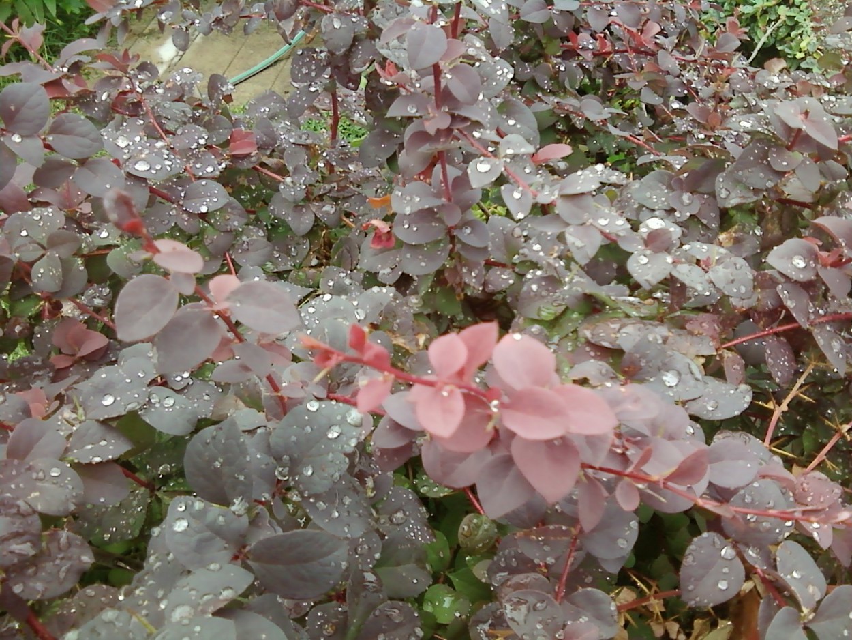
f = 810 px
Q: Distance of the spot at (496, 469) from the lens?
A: 0.304 metres
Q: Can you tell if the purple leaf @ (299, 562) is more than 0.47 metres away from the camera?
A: No
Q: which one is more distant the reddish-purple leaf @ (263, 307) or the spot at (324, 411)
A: The spot at (324, 411)
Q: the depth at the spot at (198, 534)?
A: 0.324 metres
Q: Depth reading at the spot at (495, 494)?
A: 0.302 metres
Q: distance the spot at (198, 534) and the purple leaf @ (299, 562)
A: 0.042 metres
